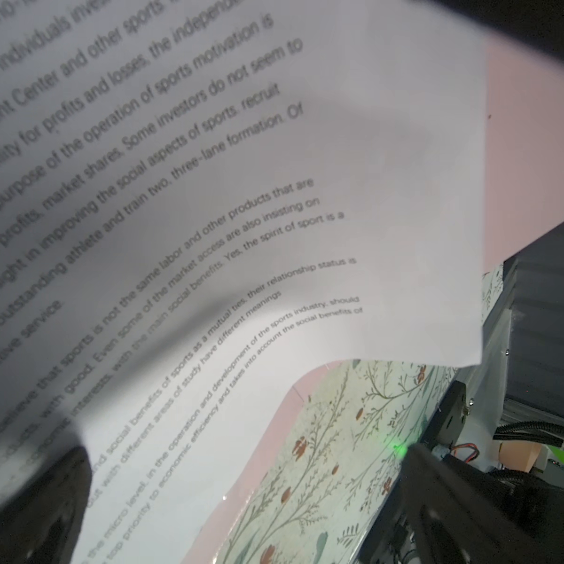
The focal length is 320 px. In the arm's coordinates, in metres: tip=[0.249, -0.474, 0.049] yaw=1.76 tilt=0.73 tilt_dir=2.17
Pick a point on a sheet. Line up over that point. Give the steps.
Sheet: at (123, 208)
Going straight down, the gripper lands at: (185, 412)
Offset right in the image ≈ -0.019 m
Offset up in the image ≈ 0.070 m
Image right, in the arm's axes = (cos(yaw), sin(yaw)) = (cos(1.76), sin(1.76)) = (-0.188, 0.982)
Image up, in the arm's axes = (-sin(yaw), cos(yaw)) = (-0.982, -0.188)
Move = offset right * image right + offset up * image up = -0.019 * (-0.188, 0.982) + 0.070 * (-0.982, -0.188) = (-0.065, -0.032) m
New position = tip + move = (0.249, -0.474) + (-0.065, -0.032) = (0.184, -0.506) m
Length of the move = sqrt((-0.065)^2 + (-0.032)^2) = 0.072 m
Lined up already (within 0.02 m)? 0.072 >= 0.02, so no
